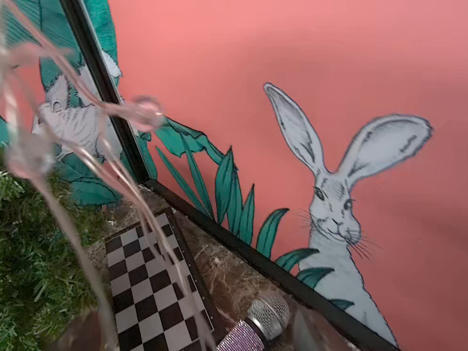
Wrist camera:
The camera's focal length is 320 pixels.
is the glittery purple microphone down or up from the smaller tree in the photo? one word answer Down.
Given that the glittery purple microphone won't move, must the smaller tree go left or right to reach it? Right.
